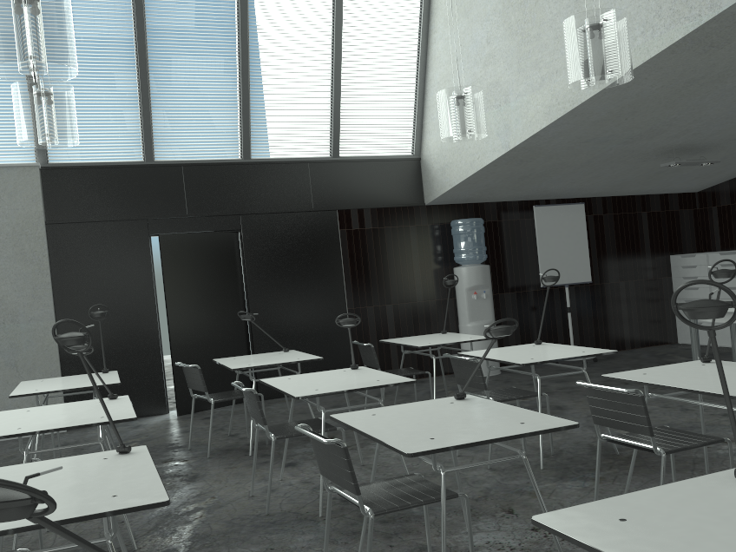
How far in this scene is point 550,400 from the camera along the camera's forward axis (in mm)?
6811

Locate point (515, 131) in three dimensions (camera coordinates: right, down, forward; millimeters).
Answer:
(1334, -1310, 6960)

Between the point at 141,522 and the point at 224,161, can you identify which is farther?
the point at 224,161

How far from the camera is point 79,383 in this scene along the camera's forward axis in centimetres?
550

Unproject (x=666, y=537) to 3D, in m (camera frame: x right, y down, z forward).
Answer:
(0.65, 0.57, 1.66)

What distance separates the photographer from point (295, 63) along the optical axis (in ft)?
26.6

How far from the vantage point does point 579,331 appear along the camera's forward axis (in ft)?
31.3

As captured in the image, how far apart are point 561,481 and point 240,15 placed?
18.3 ft

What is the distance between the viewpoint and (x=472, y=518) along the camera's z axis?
3863mm

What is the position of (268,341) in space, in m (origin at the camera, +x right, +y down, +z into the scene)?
(-1.06, 0.70, 8.21)

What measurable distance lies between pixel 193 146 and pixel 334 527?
5.10 m

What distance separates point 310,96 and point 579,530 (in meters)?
7.05

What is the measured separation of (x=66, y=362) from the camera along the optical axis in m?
7.52

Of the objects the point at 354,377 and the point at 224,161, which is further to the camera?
the point at 224,161

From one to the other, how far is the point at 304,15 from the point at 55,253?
3.45 m

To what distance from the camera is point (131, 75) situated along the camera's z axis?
7.53m

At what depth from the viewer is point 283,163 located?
8.31m

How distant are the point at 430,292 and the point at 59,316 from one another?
395 cm

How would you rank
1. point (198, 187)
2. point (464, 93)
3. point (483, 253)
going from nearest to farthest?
point (464, 93), point (198, 187), point (483, 253)

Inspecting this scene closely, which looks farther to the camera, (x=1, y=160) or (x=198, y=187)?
(x=198, y=187)

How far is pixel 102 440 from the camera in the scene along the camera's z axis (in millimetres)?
3899

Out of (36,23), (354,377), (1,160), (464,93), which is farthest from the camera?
(1,160)

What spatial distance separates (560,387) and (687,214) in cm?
413
